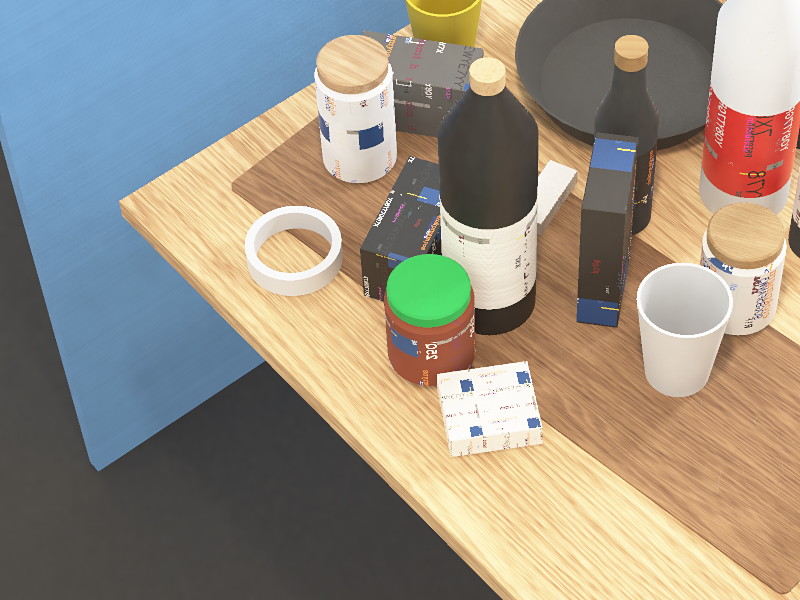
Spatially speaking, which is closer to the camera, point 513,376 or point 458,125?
point 458,125

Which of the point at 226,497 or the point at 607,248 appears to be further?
the point at 226,497

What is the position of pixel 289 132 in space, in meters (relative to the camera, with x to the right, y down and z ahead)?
(-0.113, -0.172, 2.156)

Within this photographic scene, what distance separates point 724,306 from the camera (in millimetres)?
1878

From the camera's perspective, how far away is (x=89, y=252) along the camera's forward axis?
8.185 ft

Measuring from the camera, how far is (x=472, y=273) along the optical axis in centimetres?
191.2

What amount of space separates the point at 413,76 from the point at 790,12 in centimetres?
40.4

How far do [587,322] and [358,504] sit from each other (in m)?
0.835

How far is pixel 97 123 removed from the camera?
2362 mm

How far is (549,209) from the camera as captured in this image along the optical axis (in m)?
2.049

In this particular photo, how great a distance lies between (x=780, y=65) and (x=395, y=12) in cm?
81.0

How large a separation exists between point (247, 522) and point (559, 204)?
0.847m

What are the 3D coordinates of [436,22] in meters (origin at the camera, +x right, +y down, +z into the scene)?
(0.037, -0.280, 2.119)

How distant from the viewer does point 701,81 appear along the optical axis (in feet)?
7.124

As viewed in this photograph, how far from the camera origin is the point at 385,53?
6.611 feet

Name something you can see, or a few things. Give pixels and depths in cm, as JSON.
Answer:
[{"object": "jar", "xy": [356, 108], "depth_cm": 201.2}, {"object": "box", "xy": [606, 229], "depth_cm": 187.1}]

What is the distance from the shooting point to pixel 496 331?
197.7cm

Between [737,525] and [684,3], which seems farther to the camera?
[684,3]
